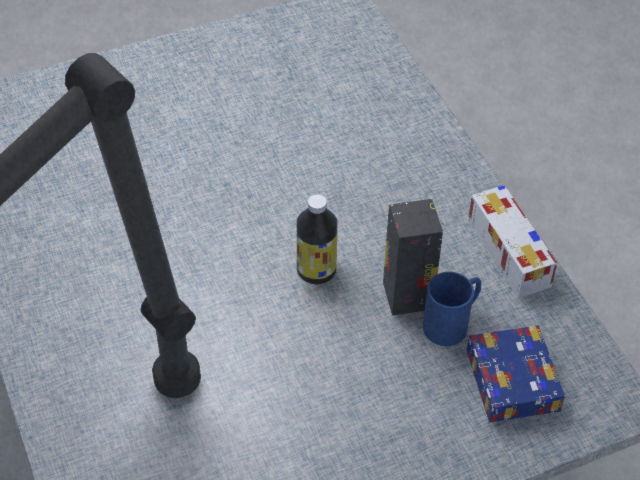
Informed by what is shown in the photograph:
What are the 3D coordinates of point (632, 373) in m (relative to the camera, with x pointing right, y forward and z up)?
(0.513, 2.021, -0.219)

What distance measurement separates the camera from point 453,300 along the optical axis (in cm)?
207.0

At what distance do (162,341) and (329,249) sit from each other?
0.345 m

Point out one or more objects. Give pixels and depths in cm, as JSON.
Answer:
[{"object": "bottle", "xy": [316, 242], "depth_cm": 204.6}, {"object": "box", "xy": [411, 254], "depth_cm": 197.2}]

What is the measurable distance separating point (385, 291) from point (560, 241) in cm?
112.3

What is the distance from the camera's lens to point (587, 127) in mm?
3388

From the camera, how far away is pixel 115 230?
2208 mm

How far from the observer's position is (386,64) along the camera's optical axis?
249.6 cm

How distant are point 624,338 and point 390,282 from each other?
1075 mm

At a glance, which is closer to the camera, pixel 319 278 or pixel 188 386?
pixel 188 386

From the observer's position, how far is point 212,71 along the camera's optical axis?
8.130ft

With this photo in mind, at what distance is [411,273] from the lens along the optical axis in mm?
2010

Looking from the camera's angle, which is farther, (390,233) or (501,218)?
(501,218)

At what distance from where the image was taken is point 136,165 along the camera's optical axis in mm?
1569

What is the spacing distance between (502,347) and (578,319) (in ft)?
0.575

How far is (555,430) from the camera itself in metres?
1.951

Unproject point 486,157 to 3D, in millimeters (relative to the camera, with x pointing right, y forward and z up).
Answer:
(448, 3312, 222)

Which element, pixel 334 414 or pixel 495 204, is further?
pixel 495 204
